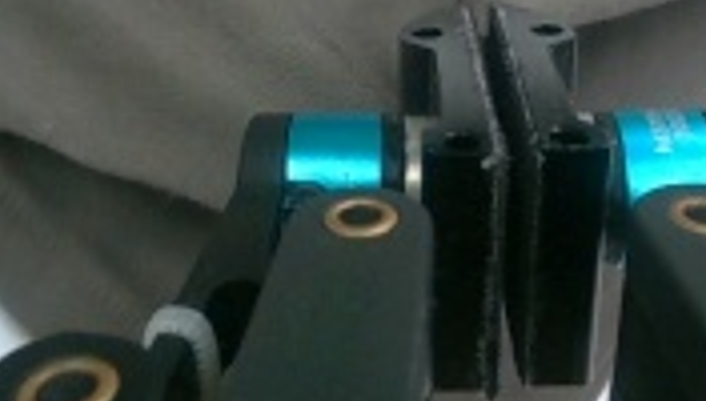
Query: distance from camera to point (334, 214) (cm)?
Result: 7.4 cm
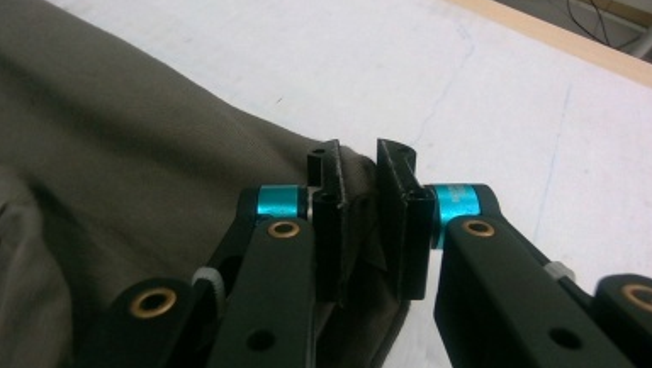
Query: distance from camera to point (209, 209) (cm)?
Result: 12.6 cm
